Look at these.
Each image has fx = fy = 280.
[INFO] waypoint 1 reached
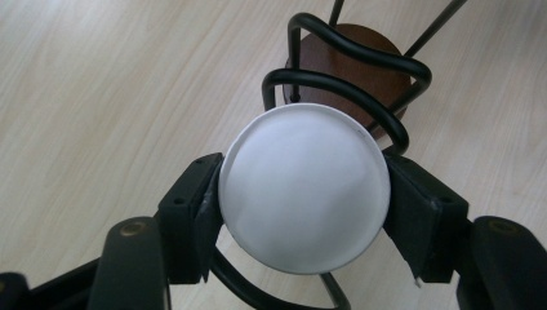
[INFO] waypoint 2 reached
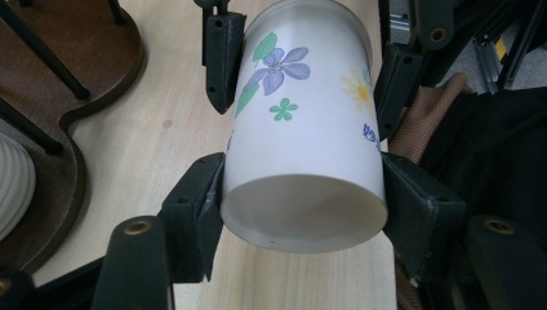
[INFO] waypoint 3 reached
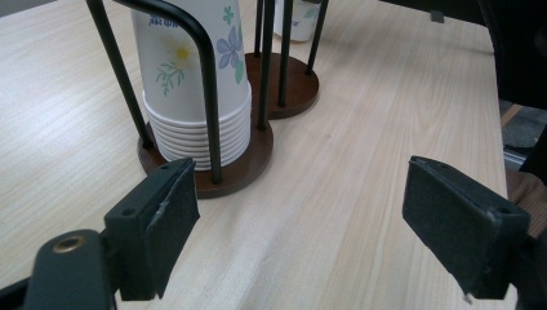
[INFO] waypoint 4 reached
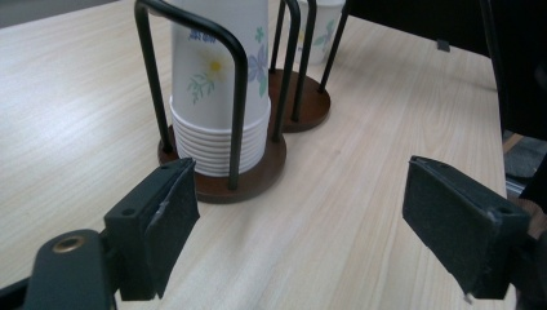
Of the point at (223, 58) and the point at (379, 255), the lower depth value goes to the point at (223, 58).
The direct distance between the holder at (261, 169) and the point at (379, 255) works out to 10.6 cm.
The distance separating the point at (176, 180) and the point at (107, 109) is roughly 23.4 cm.
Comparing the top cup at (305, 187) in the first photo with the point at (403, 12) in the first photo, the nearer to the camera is the top cup at (305, 187) in the first photo.
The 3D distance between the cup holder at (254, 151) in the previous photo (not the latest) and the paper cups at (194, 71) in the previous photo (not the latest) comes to 8.7 cm.
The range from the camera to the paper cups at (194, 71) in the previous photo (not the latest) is 14.8 cm.
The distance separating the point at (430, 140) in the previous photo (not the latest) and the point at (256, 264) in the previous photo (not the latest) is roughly 19.8 cm.
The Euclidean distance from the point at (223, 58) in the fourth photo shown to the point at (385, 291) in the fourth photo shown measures 17.2 cm.
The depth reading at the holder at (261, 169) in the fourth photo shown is 22.3 cm.
